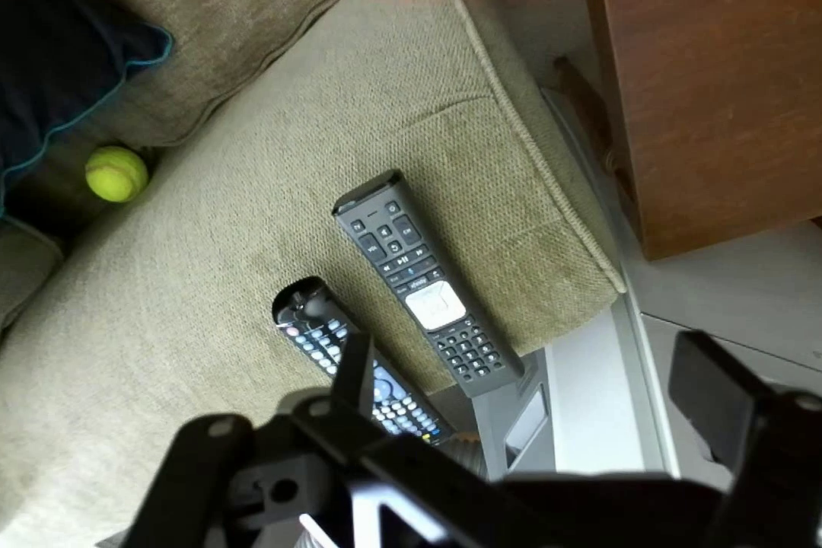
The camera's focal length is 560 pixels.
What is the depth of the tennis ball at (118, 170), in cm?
64.0
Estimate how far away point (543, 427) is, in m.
0.577
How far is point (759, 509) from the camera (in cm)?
7.8
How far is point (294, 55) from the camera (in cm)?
53.1
